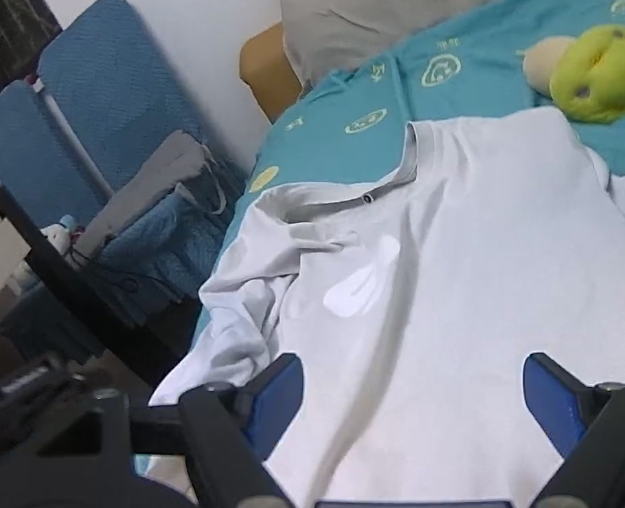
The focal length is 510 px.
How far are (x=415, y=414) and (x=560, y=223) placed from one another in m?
0.181

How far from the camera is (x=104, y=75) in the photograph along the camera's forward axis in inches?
51.36

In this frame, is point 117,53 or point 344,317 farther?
point 117,53

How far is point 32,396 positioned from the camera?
318mm

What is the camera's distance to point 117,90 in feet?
4.342

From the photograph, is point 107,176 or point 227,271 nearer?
point 227,271

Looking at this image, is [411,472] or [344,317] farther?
[344,317]

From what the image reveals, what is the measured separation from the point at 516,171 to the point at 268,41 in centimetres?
92.0

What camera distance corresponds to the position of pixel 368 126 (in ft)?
2.555

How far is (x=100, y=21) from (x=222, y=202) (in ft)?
2.140

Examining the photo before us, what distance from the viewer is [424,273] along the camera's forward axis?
0.416 metres

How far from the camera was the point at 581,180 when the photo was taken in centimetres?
37.0

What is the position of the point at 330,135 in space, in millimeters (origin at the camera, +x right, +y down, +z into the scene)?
(26, -198, 847)

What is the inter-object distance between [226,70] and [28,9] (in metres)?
0.729

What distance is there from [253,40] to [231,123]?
264mm

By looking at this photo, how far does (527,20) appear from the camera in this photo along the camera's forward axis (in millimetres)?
798

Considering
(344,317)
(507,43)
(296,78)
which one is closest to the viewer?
(344,317)

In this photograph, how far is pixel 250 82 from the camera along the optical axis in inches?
47.48

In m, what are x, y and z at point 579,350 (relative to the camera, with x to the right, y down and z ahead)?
(0.160, 0.060, 0.278)

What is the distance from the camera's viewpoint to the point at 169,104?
1.345 meters

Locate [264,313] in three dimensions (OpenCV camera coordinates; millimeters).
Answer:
(-49, 59, 510)

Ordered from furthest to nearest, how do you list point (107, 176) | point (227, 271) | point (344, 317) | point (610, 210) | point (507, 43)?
point (107, 176) > point (507, 43) > point (227, 271) > point (344, 317) > point (610, 210)

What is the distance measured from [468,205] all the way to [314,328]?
174 millimetres
